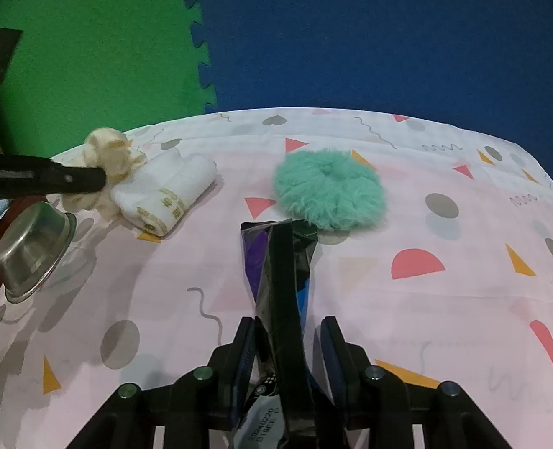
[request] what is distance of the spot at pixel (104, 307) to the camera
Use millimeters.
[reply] 137 millimeters
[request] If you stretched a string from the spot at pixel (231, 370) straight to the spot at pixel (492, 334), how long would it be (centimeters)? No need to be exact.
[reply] 14 centimeters
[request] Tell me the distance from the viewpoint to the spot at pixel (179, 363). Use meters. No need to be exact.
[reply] 0.11 meters
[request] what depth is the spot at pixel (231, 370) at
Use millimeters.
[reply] 73 millimeters
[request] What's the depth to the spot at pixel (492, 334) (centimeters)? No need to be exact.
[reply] 10 centimeters
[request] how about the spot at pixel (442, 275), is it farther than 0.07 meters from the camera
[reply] Yes
